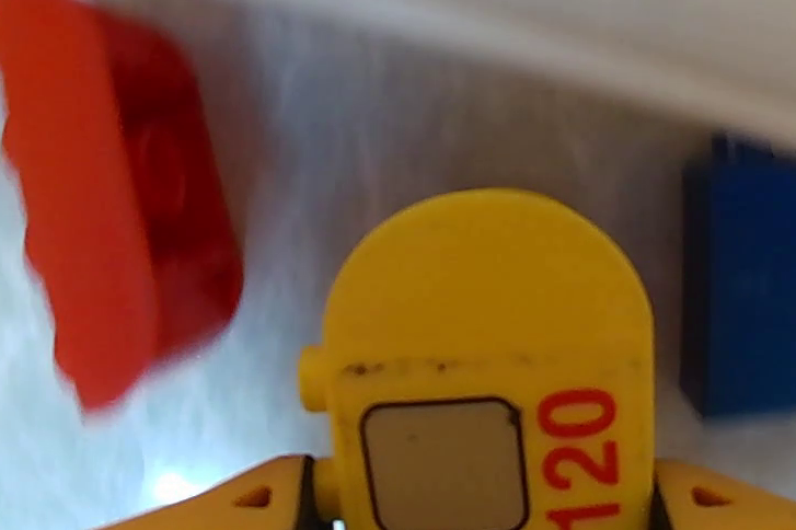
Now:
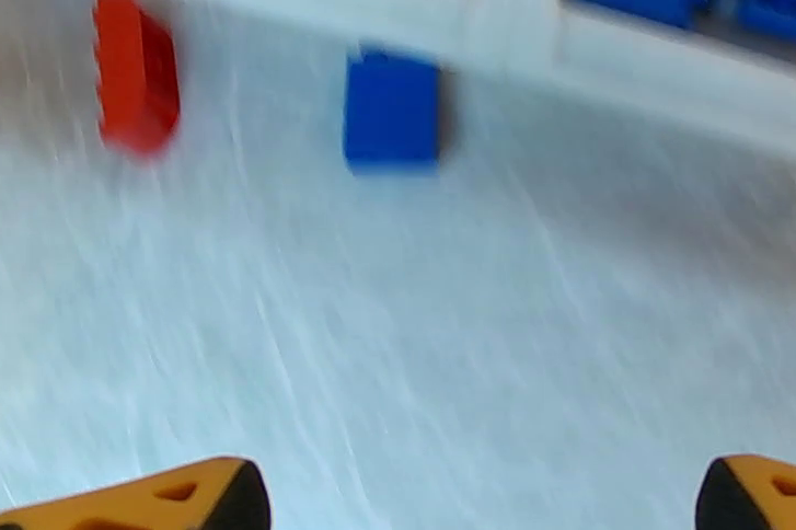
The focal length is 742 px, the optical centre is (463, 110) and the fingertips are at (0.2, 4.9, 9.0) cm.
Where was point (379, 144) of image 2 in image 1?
[782, 376]
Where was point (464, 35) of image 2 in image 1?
out of view
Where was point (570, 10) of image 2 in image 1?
out of view
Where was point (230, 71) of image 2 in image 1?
[360, 166]
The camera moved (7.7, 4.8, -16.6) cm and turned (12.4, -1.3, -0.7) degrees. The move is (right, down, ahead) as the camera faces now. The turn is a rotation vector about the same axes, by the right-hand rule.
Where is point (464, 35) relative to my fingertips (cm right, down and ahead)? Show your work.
In image 1: out of view, so can't triangulate
Depth by eye ≈ 23.4 cm
Right of the camera = (x - centre x) × depth / focal length = (464 - 463) × 23.4 / 742 = 0.0 cm
Down from the camera = (y - centre y) × depth / focal length = (35 - 110) × 23.4 / 742 = -2.4 cm
Offset = (right, down, depth) - fingertips = (0.0, -2.4, 23.4) - (0.2, 4.9, 9.0) = (-0.2, -7.3, 14.4) cm
Between the fingers? no
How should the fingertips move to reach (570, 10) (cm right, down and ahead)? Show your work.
In image 1: out of view, so can't triangulate
Depth by eye ≈ 22.3 cm
Right of the camera = (x - centre x) × depth / focal length = (570 - 463) × 22.3 / 742 = 3.2 cm
Down from the camera = (y - centre y) × depth / focal length = (10 - 110) × 22.3 / 742 = -3.0 cm
Offset = (right, down, depth) - fingertips = (3.2, -3.0, 22.3) - (0.2, 4.9, 9.0) = (3.0, -7.9, 13.3) cm
Between the fingers? no
